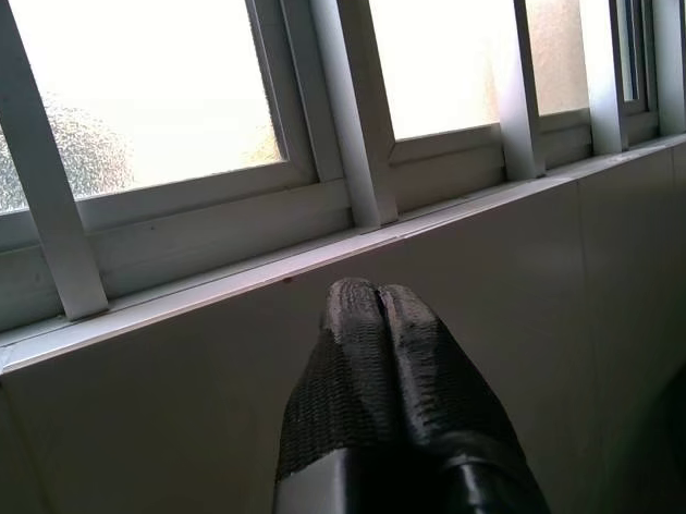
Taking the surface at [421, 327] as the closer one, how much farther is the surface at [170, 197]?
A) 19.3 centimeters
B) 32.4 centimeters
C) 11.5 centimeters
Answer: A
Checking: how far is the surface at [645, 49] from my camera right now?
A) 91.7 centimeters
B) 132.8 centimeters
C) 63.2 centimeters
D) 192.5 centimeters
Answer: C
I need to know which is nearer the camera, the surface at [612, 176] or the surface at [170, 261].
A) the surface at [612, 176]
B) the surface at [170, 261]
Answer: B
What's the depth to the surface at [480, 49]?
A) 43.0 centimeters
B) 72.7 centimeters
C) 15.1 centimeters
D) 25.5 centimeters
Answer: A
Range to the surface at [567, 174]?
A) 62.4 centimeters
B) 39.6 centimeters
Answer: B
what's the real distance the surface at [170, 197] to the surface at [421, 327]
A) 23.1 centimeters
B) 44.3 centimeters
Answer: A
